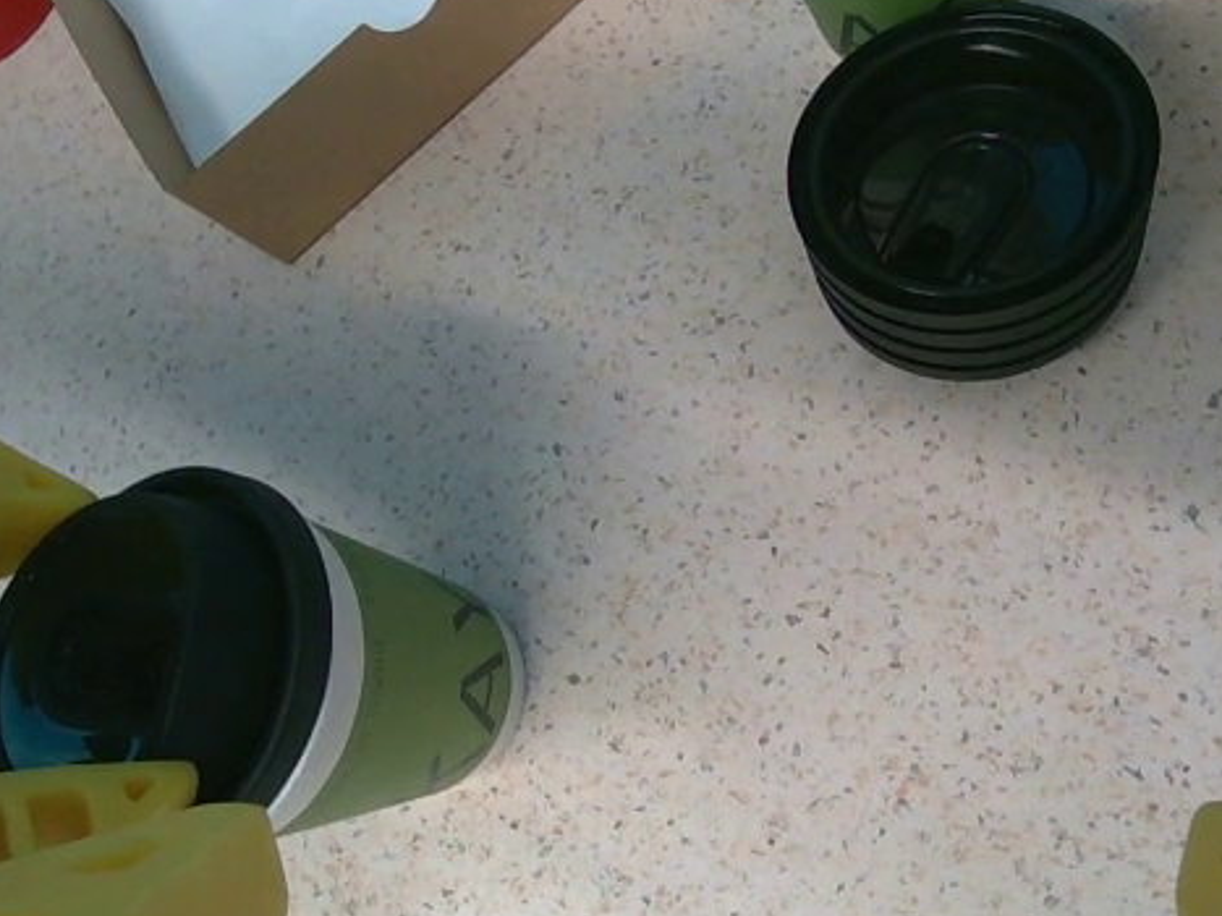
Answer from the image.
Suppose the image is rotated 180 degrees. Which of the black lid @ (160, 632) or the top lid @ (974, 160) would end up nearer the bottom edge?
the top lid
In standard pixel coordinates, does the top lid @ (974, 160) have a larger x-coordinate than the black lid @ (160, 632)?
yes
